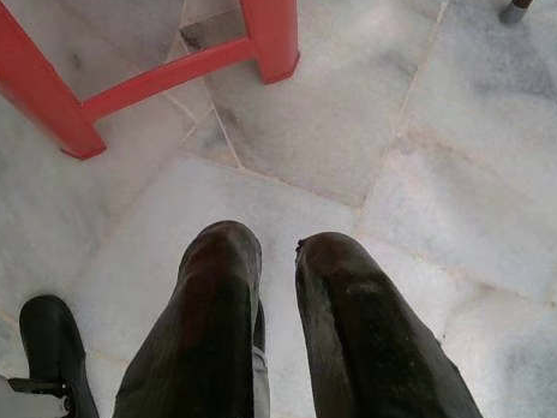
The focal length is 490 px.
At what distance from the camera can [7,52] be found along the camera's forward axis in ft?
1.252

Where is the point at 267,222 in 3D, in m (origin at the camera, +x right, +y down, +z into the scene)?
(-0.017, 0.018, 0.656)

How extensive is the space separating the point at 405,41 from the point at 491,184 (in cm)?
23.0

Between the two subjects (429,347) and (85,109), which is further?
(85,109)

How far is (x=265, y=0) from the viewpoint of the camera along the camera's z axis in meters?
0.463

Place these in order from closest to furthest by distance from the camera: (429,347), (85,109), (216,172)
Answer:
(429,347)
(85,109)
(216,172)

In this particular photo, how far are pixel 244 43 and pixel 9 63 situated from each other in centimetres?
23.9

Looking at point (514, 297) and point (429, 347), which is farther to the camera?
point (514, 297)

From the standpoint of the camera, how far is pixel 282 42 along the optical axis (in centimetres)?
55.8

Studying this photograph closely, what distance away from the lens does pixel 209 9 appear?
668 mm

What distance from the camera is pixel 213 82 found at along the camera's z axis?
0.664 metres

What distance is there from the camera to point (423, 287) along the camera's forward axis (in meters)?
0.663

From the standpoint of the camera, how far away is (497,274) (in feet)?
2.201

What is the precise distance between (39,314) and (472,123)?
2.081 ft

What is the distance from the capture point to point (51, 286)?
639 mm

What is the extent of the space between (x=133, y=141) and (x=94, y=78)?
0.103 meters

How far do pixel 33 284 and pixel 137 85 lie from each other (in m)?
0.315

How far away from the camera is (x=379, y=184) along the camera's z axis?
0.668 m

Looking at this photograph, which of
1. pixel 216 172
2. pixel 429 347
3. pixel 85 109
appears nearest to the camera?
pixel 429 347

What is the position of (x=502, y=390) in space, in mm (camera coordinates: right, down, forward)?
(299, 244, 662)

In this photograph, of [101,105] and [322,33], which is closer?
[101,105]

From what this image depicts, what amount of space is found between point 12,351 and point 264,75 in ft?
1.637

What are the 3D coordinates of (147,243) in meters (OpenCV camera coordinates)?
(-0.179, 0.046, 0.647)
